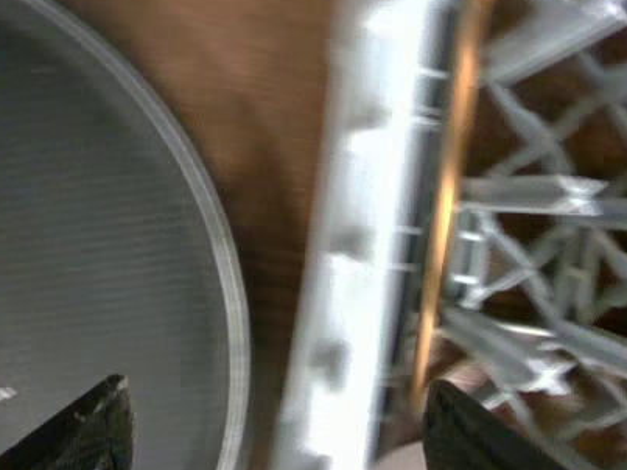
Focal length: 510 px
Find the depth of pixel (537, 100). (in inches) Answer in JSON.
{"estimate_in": 9.2}
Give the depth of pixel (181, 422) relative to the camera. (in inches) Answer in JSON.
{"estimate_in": 9.2}
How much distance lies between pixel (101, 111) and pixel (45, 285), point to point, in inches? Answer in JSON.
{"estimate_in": 3.4}
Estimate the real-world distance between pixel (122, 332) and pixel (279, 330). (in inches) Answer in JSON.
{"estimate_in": 2.9}
